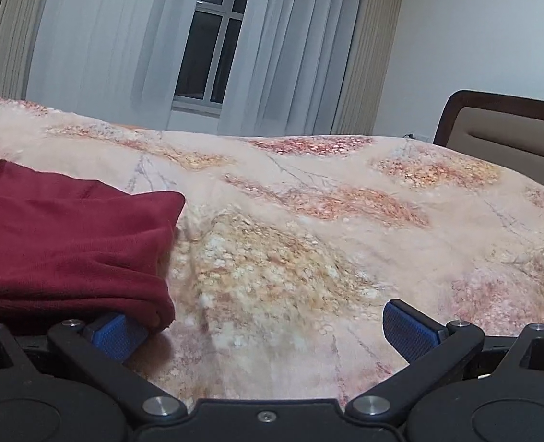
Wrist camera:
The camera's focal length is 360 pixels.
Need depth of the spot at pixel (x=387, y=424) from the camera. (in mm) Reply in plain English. From where the picture was taken, the spot at pixel (x=387, y=424) is about 52 millimetres away.
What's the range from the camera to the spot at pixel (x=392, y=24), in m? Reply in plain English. The spot at pixel (x=392, y=24) is at a depth of 2.506 metres.
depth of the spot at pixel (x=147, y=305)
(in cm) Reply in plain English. In camera coordinates, the spot at pixel (x=147, y=305) has a depth of 12.1 centimetres.
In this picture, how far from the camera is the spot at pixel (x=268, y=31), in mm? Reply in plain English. The spot at pixel (x=268, y=31) sits 2367 millimetres from the camera.
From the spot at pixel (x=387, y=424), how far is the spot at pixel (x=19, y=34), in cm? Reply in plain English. The distance from the spot at pixel (x=387, y=424) to the spot at pixel (x=19, y=34) is 285.0 centimetres.
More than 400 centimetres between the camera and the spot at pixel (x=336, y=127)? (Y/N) N
